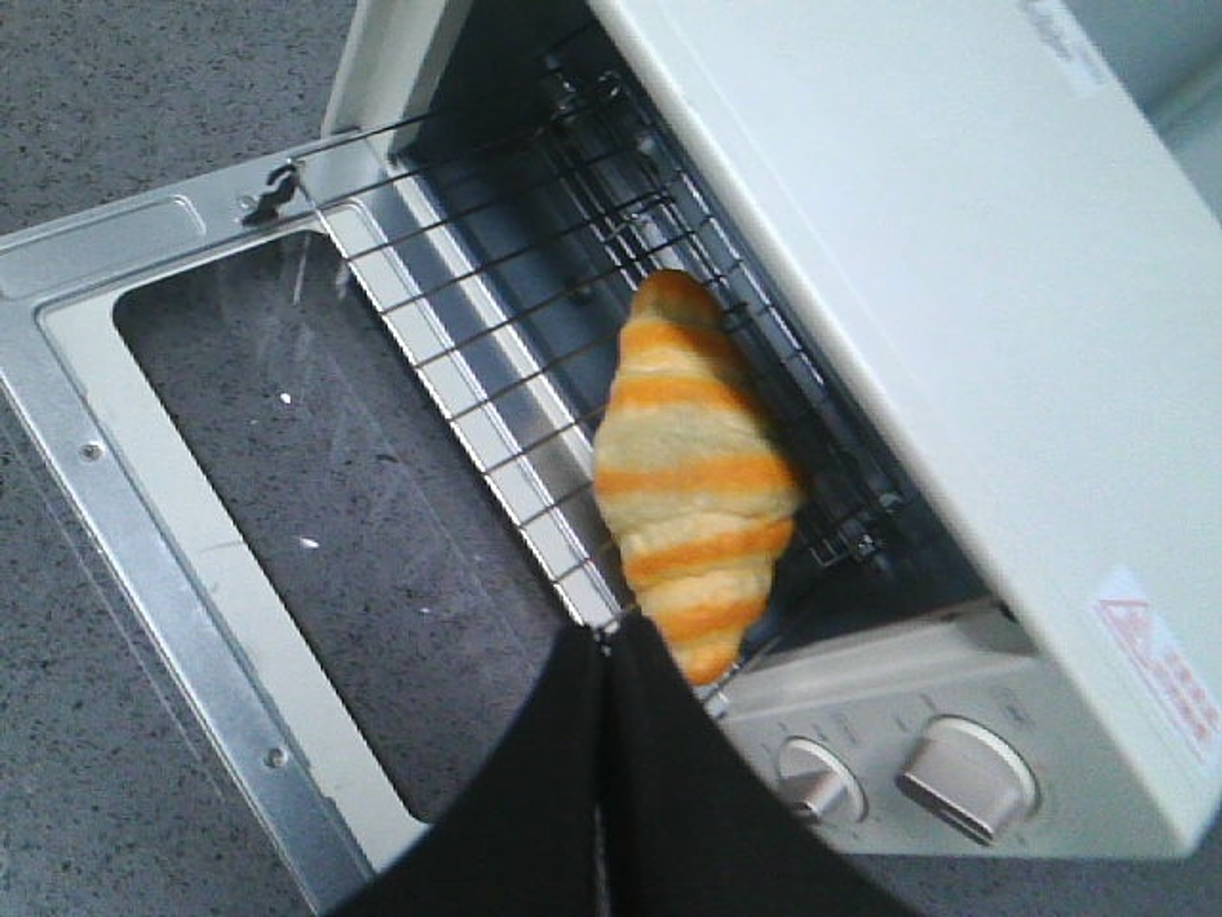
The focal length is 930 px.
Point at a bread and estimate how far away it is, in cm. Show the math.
Position in the image: (697, 488)
Edge pixels: (604, 515), (774, 433)
Size in the image = √((774 − 604)² + (515 − 433)²) = 189 px
Physical size ≈ 6.7 cm
Depth = focal length × physical size ÷ size in the image = 930 × 6.7 ÷ 189 = 33.0 cm
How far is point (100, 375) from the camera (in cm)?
33.0
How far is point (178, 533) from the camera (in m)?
0.322
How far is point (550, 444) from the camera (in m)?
0.405
